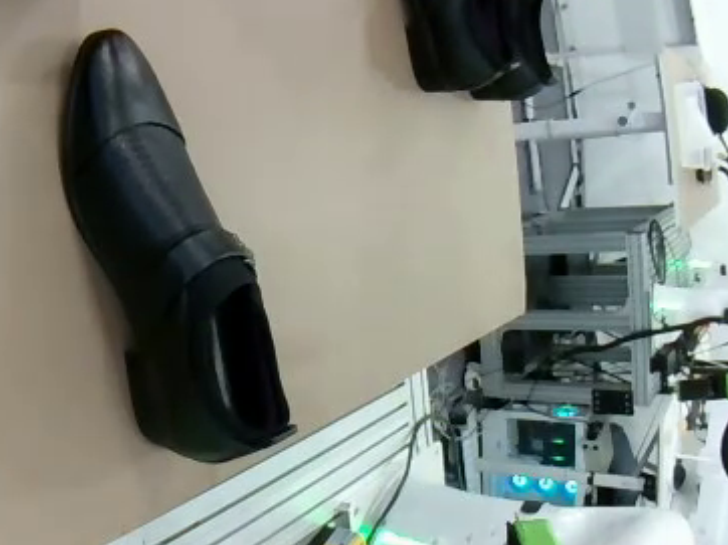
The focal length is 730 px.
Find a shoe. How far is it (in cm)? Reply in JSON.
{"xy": [171, 260], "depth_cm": 39.7}
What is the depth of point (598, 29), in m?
3.26
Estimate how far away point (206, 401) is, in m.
0.41
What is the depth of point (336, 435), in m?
0.88
